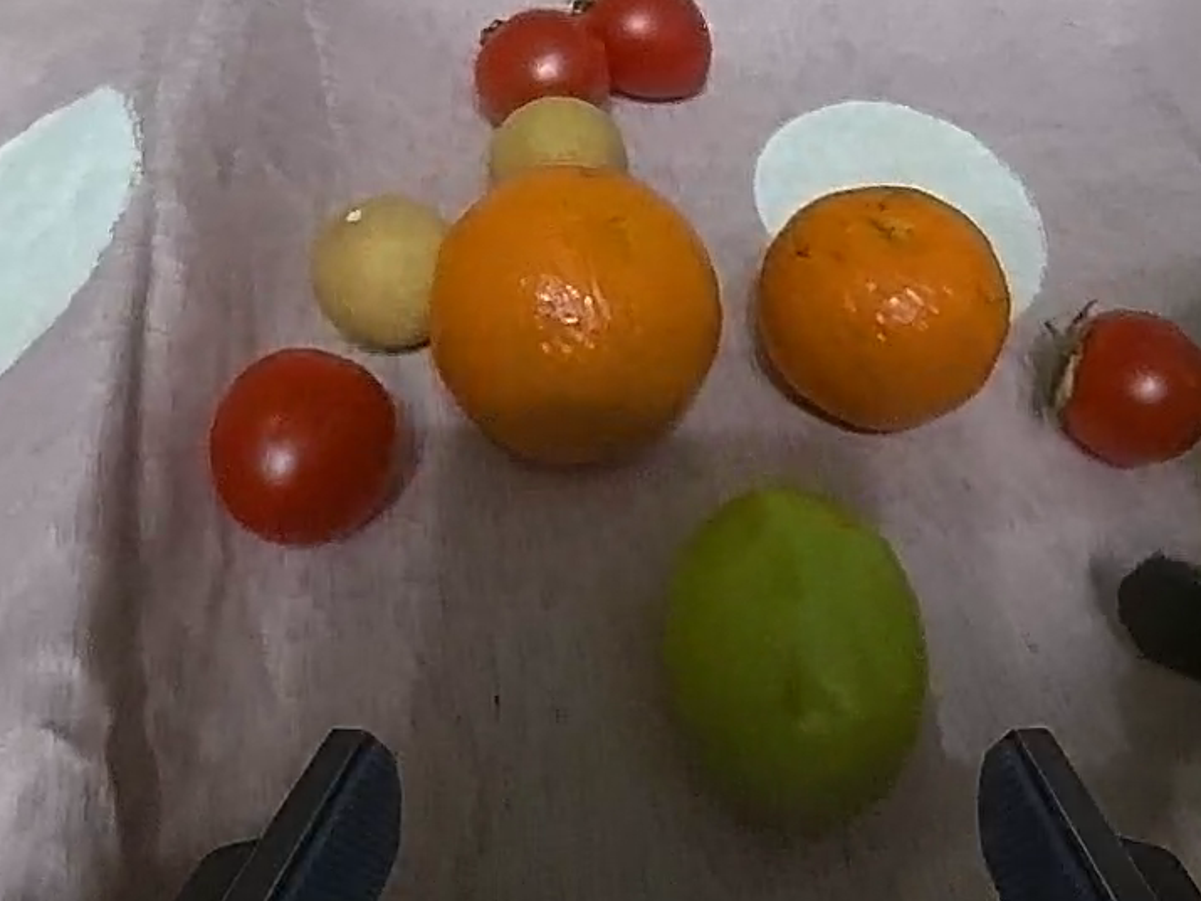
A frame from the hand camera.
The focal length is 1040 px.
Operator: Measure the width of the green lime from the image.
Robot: Roughly 1.3 inches.
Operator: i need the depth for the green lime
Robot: Looks like 4.9 inches.
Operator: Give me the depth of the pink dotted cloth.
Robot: 4.7 inches, roughly.
